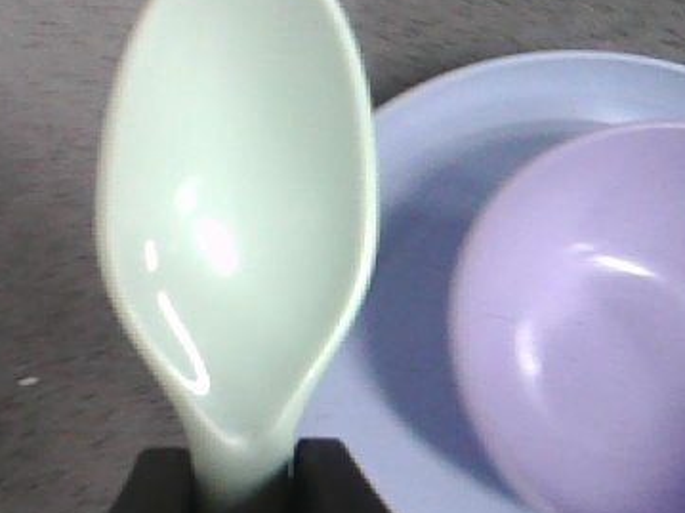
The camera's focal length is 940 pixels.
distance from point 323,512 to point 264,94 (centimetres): 6.3
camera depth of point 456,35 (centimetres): 37.8
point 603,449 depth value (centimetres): 31.0
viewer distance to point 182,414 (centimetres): 11.8
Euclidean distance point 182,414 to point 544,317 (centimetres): 22.3
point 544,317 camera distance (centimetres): 32.3
